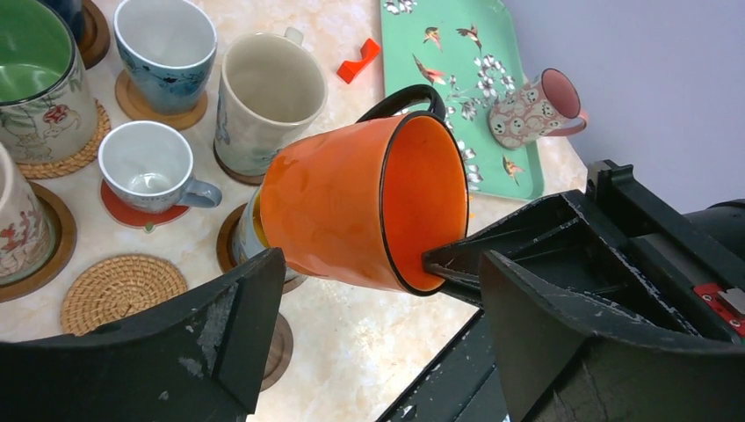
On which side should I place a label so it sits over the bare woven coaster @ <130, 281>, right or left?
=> left
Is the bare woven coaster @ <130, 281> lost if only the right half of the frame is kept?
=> yes
